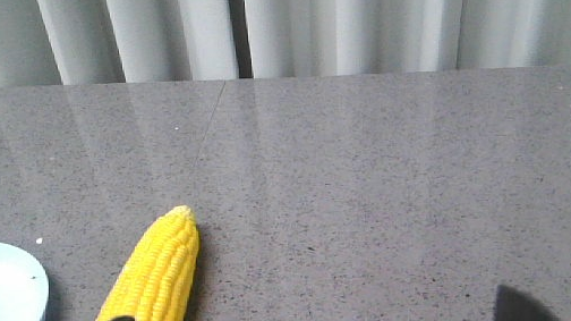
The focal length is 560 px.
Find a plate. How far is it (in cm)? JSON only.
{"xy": [0, 280], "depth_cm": 42.7}
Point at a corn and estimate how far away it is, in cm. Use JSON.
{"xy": [151, 290], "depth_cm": 35.5}
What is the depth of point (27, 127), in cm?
65.5
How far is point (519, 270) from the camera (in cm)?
42.0
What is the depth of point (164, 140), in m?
0.617
